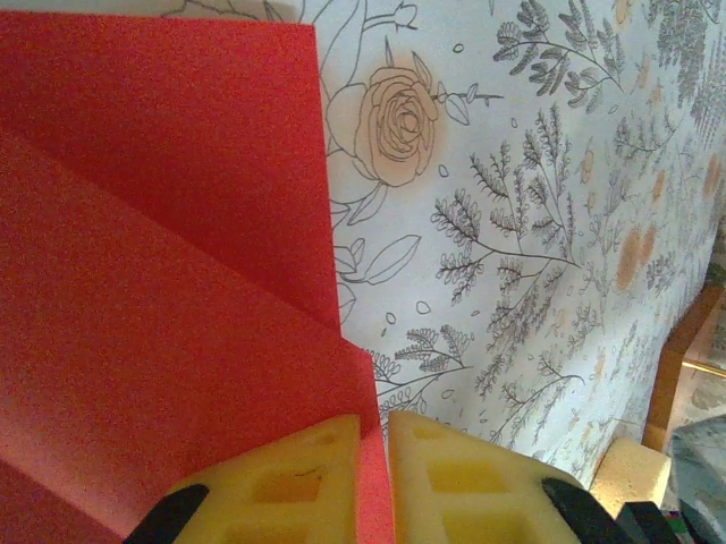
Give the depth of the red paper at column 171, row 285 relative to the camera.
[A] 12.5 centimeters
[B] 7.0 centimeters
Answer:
[B] 7.0 centimeters
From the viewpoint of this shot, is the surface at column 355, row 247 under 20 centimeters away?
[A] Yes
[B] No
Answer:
[A] Yes
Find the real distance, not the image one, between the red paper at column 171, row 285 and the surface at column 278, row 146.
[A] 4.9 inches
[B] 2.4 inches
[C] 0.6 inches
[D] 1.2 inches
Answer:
[D] 1.2 inches
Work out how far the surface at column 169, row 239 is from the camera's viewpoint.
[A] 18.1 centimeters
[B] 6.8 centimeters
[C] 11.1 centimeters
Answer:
[B] 6.8 centimeters
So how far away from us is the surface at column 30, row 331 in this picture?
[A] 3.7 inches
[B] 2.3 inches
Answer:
[B] 2.3 inches
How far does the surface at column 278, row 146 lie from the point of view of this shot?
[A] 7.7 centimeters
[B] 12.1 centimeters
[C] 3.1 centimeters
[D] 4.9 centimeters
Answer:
[A] 7.7 centimeters
